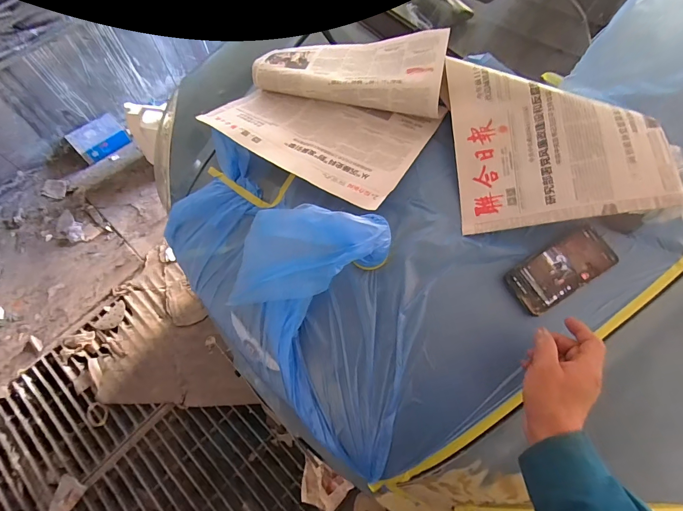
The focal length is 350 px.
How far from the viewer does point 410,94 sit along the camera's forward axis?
614mm

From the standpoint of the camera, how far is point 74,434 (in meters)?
1.326

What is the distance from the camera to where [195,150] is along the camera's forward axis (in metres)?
0.851

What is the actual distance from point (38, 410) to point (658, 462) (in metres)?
1.868

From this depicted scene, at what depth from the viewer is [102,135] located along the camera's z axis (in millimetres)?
1864

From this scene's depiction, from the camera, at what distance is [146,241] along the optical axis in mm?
1707

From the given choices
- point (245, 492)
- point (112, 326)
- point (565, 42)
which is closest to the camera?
point (565, 42)

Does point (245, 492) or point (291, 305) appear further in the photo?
point (245, 492)

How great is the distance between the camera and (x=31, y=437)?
4.370 feet

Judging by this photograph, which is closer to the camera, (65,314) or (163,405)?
(163,405)

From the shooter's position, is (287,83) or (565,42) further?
(565,42)

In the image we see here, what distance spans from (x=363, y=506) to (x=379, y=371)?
890 millimetres

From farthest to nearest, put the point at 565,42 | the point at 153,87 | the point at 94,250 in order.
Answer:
the point at 153,87 → the point at 94,250 → the point at 565,42

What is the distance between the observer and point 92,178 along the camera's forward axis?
1.862 m

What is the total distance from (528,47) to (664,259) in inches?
38.97

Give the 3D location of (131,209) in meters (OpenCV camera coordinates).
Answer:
(-1.071, -0.236, 1.782)

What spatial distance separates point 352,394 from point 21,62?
2092mm

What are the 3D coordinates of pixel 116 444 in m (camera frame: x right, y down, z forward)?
(-0.840, 0.705, 1.307)

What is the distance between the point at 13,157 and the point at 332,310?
6.934ft

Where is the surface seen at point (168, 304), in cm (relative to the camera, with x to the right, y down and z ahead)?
(-75.6, 21.5, 153.2)

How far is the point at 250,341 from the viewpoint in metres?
0.624

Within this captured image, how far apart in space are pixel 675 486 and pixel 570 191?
42.5 cm

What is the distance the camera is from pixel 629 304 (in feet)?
1.727
